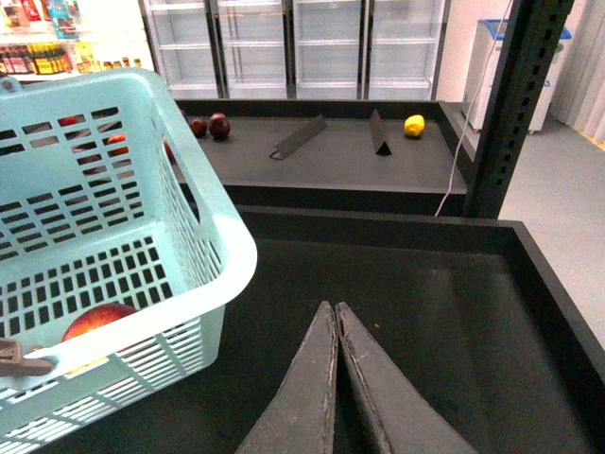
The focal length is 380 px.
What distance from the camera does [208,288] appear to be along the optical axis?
0.212 meters

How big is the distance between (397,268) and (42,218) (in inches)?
22.95

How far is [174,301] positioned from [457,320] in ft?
1.793

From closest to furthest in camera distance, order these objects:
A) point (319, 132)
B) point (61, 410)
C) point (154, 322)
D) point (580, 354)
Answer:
point (154, 322) → point (61, 410) → point (580, 354) → point (319, 132)

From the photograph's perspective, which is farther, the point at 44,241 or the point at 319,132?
the point at 319,132

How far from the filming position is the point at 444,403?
50.5 centimetres

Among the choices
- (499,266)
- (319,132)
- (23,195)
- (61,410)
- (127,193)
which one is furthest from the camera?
(319,132)

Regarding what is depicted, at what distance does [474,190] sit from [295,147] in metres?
0.635

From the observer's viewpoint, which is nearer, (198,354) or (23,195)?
(198,354)

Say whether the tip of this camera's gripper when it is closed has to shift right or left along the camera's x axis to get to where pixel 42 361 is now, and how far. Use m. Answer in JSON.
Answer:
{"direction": "left", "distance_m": 0.130}

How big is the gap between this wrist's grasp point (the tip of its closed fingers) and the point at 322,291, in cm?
59.5

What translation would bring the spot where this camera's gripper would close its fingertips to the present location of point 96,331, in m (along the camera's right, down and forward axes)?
(-0.113, 0.028, 0.090)

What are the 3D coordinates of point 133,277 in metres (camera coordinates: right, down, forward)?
(-0.197, 0.054, 0.437)

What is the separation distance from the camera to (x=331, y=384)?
0.242 feet

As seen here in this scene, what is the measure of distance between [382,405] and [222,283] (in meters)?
0.161

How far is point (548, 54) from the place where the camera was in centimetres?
57.8

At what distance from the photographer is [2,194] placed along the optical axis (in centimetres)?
37.5

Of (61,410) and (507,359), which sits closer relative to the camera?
(61,410)

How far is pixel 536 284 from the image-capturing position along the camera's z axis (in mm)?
624

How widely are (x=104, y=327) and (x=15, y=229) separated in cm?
31.4

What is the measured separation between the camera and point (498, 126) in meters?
0.677

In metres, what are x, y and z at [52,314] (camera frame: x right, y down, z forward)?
(-0.271, 0.090, 0.404)

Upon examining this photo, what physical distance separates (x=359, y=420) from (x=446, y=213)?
83.8 cm

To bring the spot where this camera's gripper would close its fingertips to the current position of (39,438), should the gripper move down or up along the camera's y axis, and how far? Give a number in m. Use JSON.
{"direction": "down", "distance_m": 0.136}

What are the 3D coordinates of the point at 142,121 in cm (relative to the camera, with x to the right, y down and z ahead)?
(-16.6, -11.4, 38.8)

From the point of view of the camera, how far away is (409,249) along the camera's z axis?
0.786 metres

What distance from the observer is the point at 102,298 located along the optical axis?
42.0 cm
